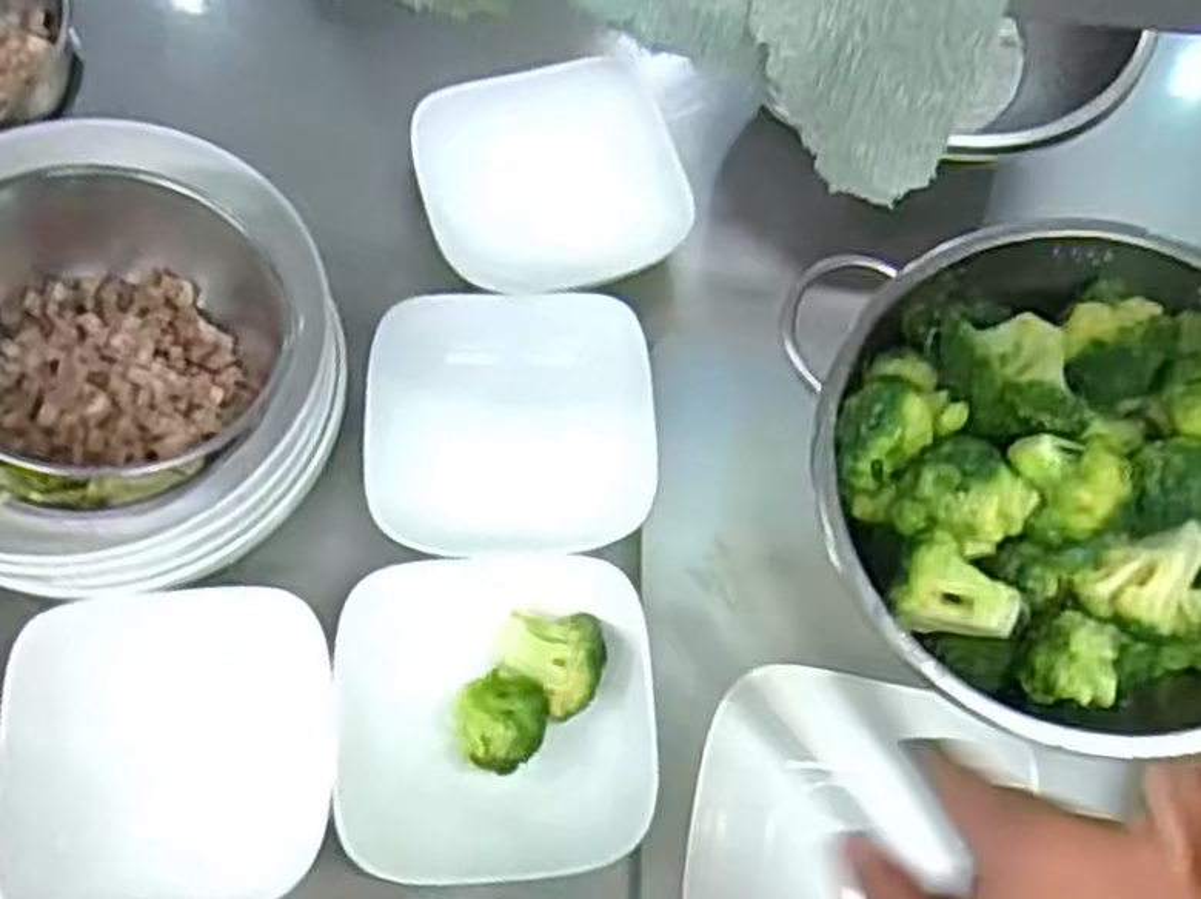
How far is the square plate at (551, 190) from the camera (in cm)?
65.2
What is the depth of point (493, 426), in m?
0.570
